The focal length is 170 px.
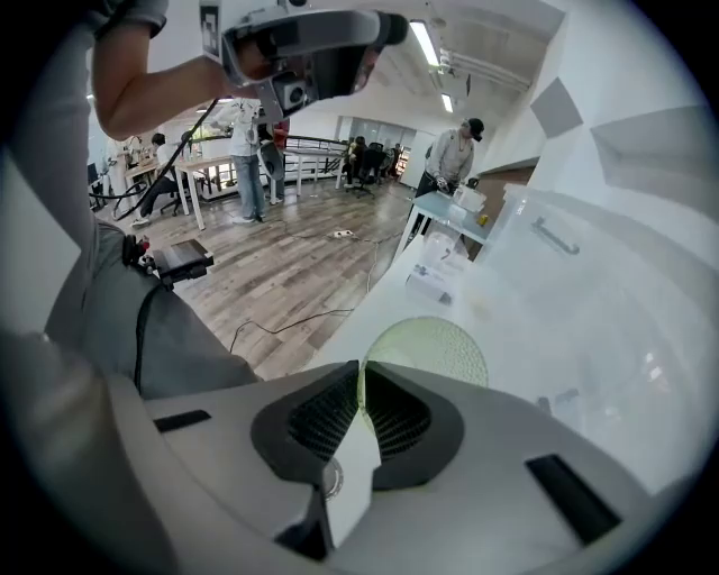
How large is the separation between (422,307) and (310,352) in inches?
31.52

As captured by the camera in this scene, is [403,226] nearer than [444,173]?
No

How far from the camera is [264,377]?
75.4 centimetres

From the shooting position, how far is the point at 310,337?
0.983m

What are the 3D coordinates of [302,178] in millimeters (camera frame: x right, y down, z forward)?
(-1259, -2270, 3208)

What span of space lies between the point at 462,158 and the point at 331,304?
74.89 inches

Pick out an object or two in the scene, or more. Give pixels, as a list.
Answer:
- cup [438,348]

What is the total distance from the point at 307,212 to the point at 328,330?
181.1cm

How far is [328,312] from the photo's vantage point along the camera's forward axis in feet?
3.726

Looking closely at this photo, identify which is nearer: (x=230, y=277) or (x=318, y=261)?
(x=230, y=277)

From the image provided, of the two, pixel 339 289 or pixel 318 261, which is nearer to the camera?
pixel 339 289

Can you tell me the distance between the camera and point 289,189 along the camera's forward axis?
2.831 meters

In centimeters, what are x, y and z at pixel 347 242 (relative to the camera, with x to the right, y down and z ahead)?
(-15.1, -46.0, 185.2)

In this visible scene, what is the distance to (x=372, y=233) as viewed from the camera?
7.027ft

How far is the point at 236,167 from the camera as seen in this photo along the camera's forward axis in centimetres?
131.5

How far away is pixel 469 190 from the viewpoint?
132.1 cm

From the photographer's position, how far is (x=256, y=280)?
3.898ft

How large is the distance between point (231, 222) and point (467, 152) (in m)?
2.723
